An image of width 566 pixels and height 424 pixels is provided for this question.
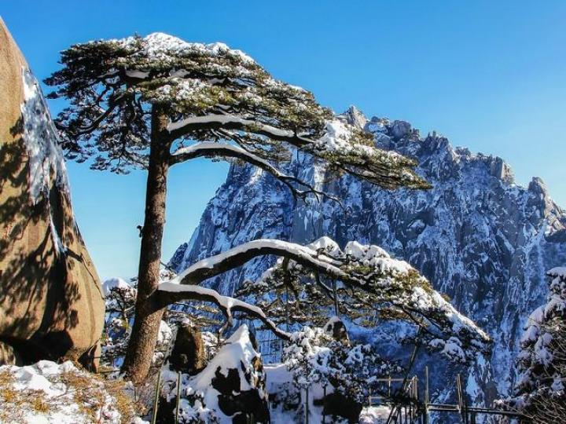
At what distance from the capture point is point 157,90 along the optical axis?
7309mm

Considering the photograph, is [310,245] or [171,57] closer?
[171,57]

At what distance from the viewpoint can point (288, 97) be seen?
368 inches

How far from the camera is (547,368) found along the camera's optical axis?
9.69m

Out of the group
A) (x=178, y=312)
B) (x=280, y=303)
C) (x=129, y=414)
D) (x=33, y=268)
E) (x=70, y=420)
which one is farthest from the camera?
(x=178, y=312)

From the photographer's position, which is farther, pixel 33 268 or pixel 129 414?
pixel 33 268

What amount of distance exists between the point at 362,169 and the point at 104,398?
5.78 m

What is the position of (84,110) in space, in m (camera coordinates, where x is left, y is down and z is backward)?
(4.07, -2.09, -10.45)

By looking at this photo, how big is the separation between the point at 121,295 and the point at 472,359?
860cm

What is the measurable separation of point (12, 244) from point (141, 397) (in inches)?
121

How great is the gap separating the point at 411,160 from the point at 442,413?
67.6 meters

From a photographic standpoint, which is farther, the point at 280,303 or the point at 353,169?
the point at 280,303

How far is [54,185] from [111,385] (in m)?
3.70

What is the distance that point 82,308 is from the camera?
882 cm

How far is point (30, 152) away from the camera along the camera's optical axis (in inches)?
291

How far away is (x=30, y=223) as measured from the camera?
7.34m

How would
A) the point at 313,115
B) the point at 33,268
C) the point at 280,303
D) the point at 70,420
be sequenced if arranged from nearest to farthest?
1. the point at 70,420
2. the point at 33,268
3. the point at 313,115
4. the point at 280,303

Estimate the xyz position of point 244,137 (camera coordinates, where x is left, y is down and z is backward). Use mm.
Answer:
(839, -1634, -11211)

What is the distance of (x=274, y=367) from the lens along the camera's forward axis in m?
10.5

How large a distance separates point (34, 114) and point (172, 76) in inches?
94.2

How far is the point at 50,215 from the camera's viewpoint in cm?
796

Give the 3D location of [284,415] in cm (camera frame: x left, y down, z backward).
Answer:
(-2, 388, -969)

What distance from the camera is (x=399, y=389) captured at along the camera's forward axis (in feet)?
31.7
